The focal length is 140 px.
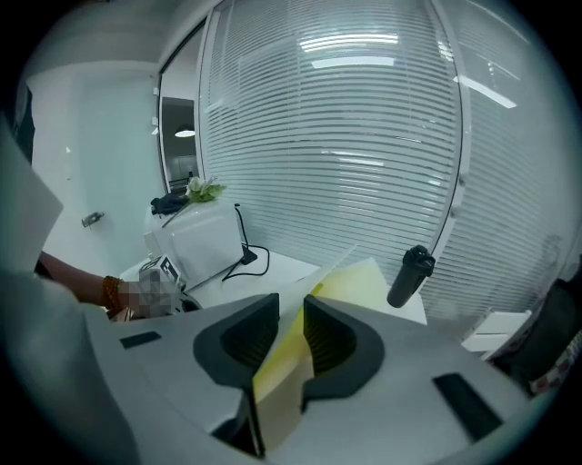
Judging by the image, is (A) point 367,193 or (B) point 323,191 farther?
(B) point 323,191

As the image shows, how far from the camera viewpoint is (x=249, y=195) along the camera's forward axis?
0.601 m

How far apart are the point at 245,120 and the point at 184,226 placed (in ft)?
1.561

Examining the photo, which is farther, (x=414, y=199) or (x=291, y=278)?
(x=291, y=278)

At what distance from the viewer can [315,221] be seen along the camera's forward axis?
0.504 metres

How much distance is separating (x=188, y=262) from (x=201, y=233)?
0.340 feet

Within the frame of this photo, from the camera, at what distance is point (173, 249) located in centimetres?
32.4

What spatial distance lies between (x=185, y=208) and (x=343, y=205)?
0.537 meters

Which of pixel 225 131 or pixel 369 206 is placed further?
pixel 225 131

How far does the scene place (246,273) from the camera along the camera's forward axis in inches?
19.66

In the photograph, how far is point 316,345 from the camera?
85 mm

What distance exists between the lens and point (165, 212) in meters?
0.355

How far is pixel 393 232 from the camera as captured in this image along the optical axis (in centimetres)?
38.9

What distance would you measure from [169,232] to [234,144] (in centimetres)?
45.8

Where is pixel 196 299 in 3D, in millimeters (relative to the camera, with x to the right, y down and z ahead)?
(-319, 233, 380)

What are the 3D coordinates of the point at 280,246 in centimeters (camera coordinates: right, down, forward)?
(-5.1, 7.5, 62.6)

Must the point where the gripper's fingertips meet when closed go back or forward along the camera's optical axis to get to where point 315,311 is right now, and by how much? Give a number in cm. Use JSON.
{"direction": "back", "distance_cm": 1.9}

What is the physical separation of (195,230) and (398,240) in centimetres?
64.7

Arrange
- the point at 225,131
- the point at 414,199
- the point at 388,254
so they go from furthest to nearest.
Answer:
the point at 225,131 → the point at 388,254 → the point at 414,199

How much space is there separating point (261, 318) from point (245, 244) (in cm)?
58.8

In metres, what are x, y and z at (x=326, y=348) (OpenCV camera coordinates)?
(0.023, 0.079, 0.074)

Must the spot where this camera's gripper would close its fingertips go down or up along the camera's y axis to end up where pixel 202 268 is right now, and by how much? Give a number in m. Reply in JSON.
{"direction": "down", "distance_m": 0.078}

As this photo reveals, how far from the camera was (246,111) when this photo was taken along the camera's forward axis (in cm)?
44.2

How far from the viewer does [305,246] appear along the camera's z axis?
0.564 meters

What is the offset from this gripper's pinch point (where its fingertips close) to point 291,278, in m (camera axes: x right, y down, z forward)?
(0.006, 0.125, 0.385)

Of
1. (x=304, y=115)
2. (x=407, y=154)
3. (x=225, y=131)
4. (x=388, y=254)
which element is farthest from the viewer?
(x=225, y=131)

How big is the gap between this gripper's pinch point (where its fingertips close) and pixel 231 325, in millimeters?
54
